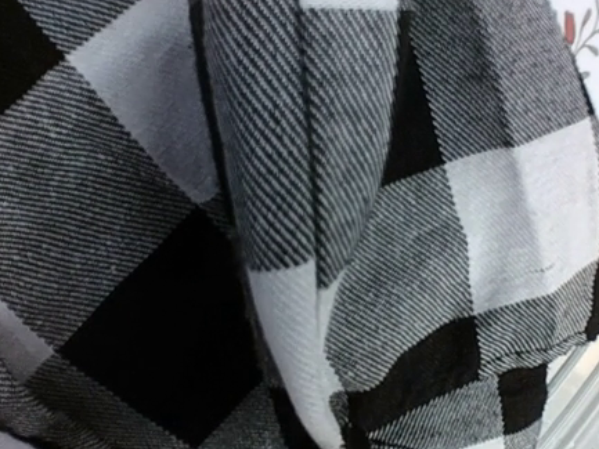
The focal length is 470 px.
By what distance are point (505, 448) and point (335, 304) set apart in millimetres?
73

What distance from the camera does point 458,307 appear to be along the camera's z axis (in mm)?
102

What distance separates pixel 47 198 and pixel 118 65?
2.7 cm

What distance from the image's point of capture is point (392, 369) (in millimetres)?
99

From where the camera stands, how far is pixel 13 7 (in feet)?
0.216

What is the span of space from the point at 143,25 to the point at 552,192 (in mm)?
90

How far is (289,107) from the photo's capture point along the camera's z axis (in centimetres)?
6.1

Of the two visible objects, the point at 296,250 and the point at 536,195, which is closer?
the point at 296,250

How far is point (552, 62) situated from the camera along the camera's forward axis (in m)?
0.085

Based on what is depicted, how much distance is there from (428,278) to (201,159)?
0.053m

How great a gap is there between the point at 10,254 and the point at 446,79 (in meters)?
0.089

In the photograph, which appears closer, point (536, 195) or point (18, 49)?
point (18, 49)

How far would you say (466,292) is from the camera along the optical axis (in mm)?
101

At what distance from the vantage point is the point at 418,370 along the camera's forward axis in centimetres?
10.3

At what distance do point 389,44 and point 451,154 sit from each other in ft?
0.112

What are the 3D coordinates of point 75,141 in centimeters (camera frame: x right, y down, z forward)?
(-4.0, -1.4, 7.6)

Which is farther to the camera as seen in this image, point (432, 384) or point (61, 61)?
point (432, 384)

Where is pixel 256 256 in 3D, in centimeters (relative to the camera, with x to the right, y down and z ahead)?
(-0.6, 0.5, 6.9)

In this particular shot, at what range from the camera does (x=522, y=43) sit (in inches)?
3.25

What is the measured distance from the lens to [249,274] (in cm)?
7.2

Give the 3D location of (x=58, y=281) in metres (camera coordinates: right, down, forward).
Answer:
(-0.045, 0.011, 0.080)
